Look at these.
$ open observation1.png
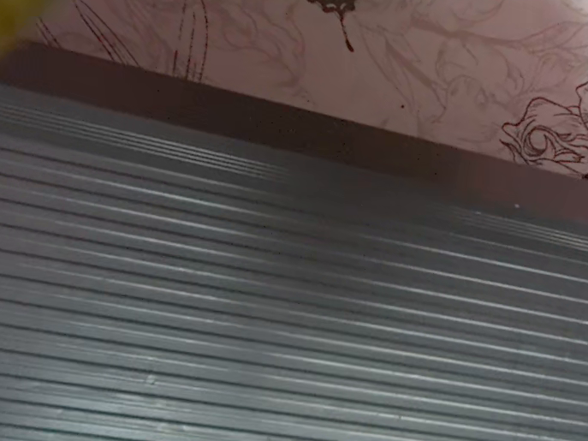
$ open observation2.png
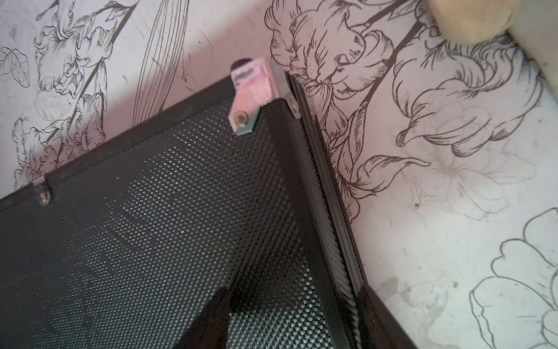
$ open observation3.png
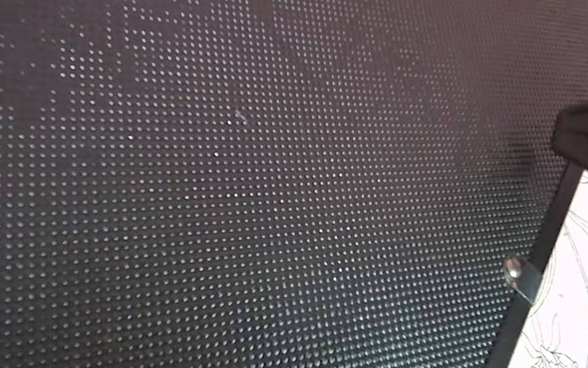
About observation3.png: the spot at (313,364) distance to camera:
0.111 m.
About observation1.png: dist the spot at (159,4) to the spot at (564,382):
0.195 m.
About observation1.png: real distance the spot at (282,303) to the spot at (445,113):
0.124 m.
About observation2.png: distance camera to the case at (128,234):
0.119 m.
